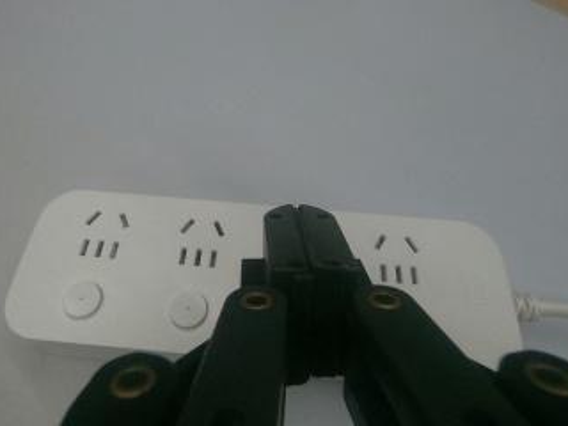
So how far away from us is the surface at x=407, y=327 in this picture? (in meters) around 0.065 m
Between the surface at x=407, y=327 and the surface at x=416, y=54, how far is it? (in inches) around 10.4 in
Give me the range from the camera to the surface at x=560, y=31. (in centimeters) around 30.8 cm
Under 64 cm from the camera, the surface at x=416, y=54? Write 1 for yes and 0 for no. 1
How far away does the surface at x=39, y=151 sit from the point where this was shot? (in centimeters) around 21.2 cm
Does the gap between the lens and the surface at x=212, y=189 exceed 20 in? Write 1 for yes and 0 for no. 0
